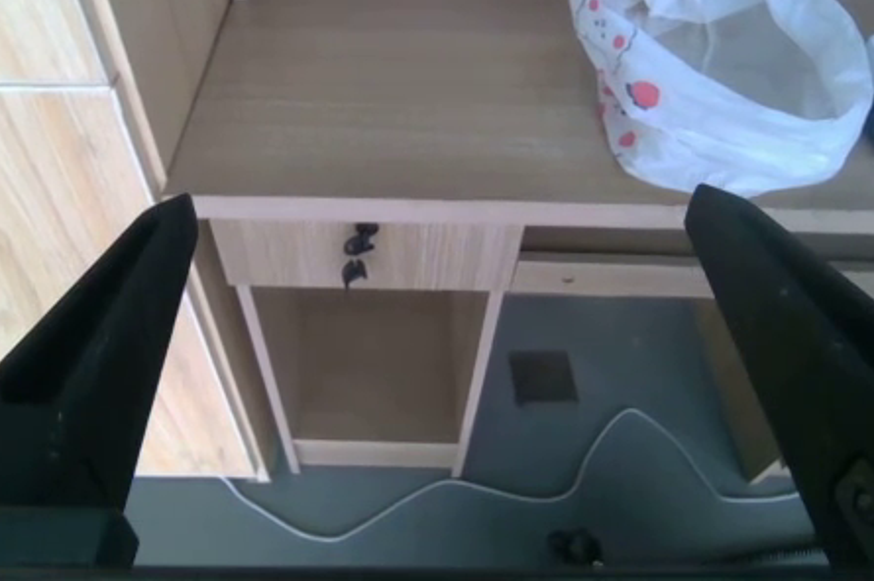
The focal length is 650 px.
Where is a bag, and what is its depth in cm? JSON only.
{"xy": [713, 52], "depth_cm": 68.7}
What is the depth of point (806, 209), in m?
0.555
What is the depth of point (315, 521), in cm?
102.4
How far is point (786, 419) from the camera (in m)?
0.100
